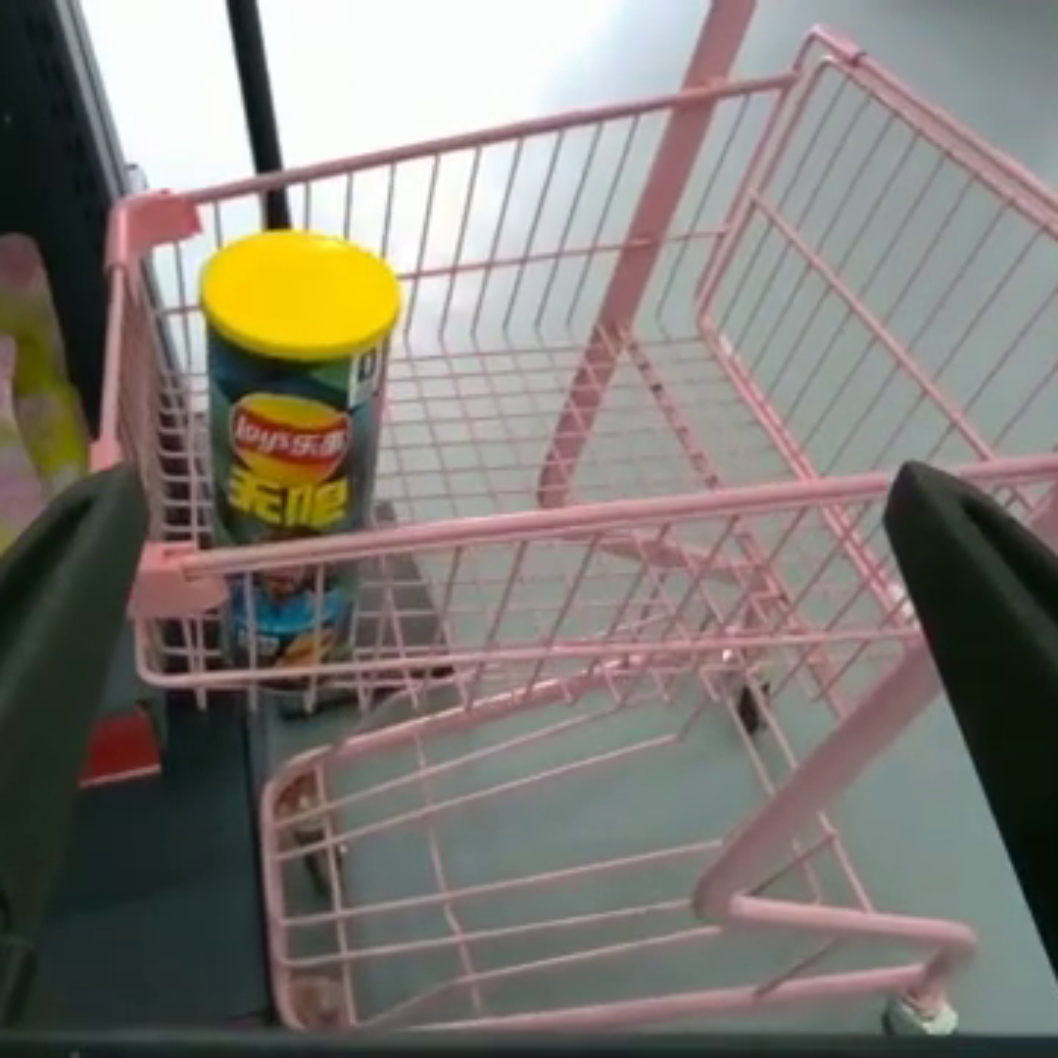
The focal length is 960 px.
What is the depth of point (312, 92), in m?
2.434
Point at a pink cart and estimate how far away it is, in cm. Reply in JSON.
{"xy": [489, 868], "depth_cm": 99.5}
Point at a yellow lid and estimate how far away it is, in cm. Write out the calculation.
Location: (301, 295)
Edge pixels: (201, 295), (398, 295)
Span in pixels = 398 - 201 = 197 px
True span ≈ 6.6 cm
Depth = focal length · true span / span in pixels = 960 · 6.6 / 197 = 32.2 cm
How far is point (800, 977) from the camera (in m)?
0.886
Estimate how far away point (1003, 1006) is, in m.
0.941
